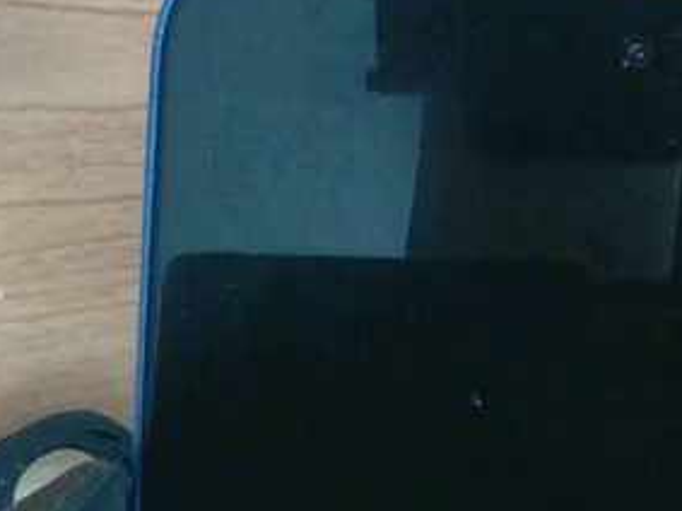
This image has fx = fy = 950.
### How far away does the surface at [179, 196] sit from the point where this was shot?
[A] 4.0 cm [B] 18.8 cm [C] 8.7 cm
C

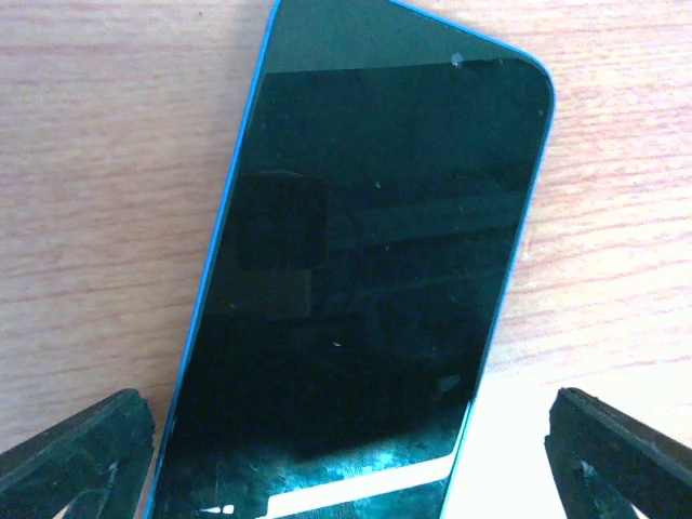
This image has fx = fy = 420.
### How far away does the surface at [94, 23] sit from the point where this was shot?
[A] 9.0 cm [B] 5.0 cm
A

